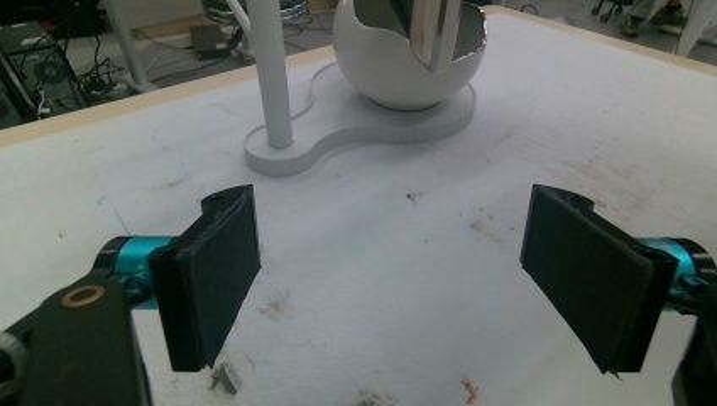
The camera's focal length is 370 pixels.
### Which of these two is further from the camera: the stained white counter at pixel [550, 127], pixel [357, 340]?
That's the stained white counter at pixel [550, 127].

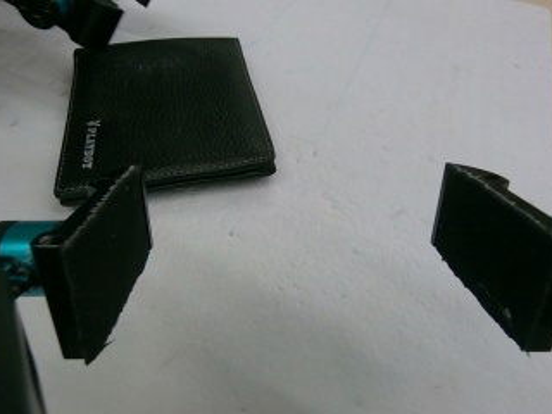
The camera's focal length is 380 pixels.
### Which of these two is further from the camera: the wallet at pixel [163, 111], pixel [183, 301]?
That's the wallet at pixel [163, 111].

